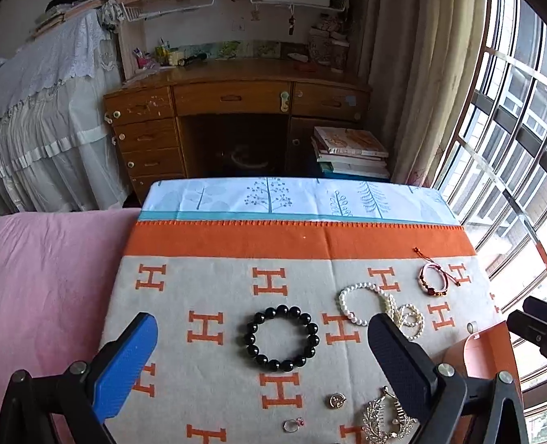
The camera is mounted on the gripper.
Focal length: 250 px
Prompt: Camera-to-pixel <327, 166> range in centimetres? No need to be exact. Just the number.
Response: 86

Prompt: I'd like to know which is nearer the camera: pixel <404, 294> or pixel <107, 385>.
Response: pixel <107, 385>

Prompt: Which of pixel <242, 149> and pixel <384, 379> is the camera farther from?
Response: pixel <242, 149>

